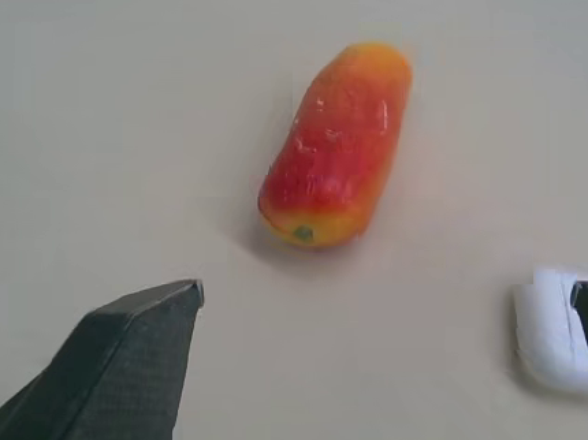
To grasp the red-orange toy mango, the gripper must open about 48 mm.
